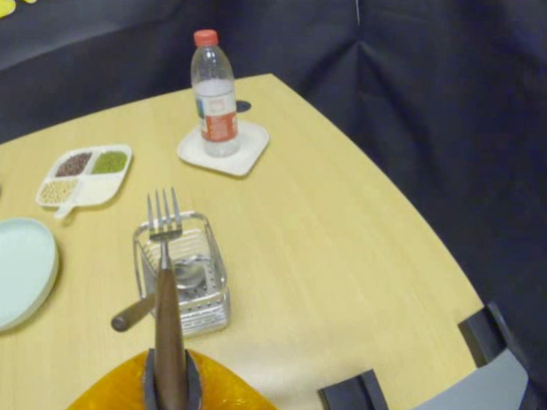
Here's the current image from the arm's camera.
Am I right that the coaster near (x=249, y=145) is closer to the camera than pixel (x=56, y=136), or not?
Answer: Yes.
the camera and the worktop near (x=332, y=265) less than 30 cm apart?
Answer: No.
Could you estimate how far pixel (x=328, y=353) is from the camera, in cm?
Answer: 28.6 cm.
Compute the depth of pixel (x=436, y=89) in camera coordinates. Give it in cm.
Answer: 70.4 cm.
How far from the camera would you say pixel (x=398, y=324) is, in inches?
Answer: 12.1 in.
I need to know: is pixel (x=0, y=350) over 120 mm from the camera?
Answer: Yes.
